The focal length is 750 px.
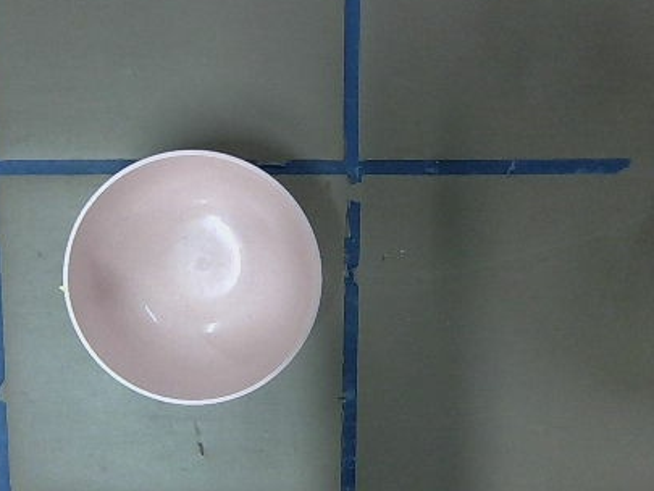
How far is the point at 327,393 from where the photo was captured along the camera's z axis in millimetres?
516

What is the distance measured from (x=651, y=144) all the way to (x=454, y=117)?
133mm

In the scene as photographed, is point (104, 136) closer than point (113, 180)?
No

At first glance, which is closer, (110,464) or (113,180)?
(113,180)

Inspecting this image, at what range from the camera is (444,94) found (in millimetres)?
498

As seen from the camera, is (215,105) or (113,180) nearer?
(113,180)

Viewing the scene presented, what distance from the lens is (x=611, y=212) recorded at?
1.693ft

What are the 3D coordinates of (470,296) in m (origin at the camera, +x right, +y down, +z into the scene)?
(0.097, 0.035, 0.516)

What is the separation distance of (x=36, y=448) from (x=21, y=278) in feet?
0.392

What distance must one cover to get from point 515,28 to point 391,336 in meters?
0.219

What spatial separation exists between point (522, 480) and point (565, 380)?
0.078 meters

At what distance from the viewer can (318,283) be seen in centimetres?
44.1

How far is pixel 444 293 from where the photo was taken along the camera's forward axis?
0.514m

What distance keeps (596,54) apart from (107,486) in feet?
1.448

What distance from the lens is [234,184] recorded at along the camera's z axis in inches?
18.38

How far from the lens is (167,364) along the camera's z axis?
0.471 meters

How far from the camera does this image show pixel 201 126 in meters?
0.488

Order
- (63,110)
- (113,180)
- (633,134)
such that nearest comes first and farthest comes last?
(113,180)
(63,110)
(633,134)

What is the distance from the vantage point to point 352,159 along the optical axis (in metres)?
0.498

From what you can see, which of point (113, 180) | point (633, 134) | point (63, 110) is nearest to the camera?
point (113, 180)

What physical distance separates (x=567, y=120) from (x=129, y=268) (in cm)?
30.5

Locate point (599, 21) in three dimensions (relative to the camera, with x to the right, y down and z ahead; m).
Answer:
(0.176, -0.145, 0.500)

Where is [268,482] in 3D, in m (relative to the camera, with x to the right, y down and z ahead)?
(-0.041, 0.166, 0.520)
